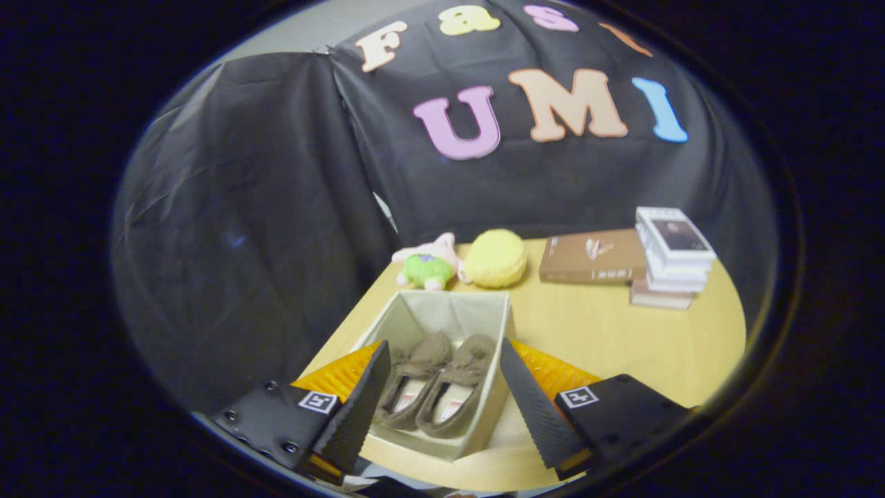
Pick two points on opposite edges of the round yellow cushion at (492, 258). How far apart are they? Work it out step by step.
Actual size ≈ 15.8 cm
Edge pixels: (464, 258), (526, 258)
Size in the image = 526 - 464 = 62 px
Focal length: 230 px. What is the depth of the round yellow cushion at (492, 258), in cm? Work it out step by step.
Depth = focal length × actual size / size in the image = 230 × 15.8 / 62 = 58.6 cm
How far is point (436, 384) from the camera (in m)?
0.34
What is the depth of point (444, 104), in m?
0.68
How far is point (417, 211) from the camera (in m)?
1.02
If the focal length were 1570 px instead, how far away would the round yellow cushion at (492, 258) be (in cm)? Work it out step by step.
Depth = focal length × actual size / size in the image = 1570 × 15.8 / 62 = 400.1 cm
